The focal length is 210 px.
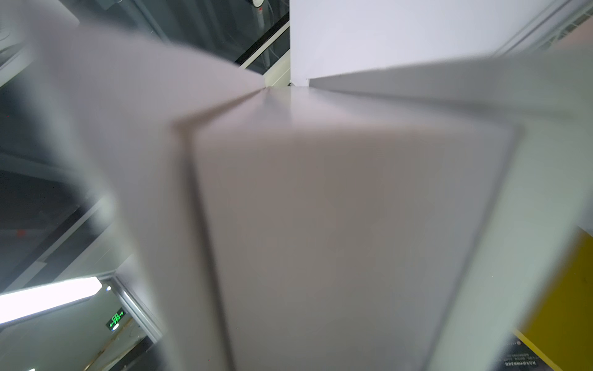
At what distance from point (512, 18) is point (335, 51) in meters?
0.419

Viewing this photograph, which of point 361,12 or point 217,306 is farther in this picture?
point 361,12

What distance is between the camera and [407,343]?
0.211 feet

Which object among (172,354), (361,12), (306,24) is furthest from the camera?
(306,24)

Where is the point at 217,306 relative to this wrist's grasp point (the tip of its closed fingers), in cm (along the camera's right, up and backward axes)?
(-2.2, 1.6, 3.5)

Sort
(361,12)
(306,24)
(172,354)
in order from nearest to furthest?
1. (172,354)
2. (361,12)
3. (306,24)

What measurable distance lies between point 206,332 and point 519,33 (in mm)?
556

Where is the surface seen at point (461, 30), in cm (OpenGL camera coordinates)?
(31.4, 27.0, -40.3)

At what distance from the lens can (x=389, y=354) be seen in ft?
0.215

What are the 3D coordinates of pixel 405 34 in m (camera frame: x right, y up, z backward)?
(0.245, 0.313, -0.482)

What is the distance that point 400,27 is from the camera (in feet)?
1.565

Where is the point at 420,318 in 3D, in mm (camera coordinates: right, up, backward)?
(36, -39, -63)

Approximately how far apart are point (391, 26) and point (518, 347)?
0.686 m

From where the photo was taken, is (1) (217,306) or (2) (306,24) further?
(2) (306,24)

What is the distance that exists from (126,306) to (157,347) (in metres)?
0.981

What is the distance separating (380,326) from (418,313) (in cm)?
1.2

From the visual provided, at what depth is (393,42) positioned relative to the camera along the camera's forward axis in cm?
51.2

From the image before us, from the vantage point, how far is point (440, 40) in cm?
44.0

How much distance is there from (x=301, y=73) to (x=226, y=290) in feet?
3.028

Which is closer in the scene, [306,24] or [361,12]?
[361,12]

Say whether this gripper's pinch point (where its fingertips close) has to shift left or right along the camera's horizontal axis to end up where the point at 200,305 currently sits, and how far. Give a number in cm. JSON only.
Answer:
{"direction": "left", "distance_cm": 2.6}

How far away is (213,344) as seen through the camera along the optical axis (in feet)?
0.197

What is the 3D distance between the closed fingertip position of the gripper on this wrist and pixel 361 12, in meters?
0.629

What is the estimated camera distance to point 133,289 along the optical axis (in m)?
0.779

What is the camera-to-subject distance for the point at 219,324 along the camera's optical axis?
6.2 centimetres

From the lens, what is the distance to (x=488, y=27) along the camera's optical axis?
1.224 ft

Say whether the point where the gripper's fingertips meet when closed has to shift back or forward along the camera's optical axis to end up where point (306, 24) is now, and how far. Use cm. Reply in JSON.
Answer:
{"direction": "forward", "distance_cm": 57.5}
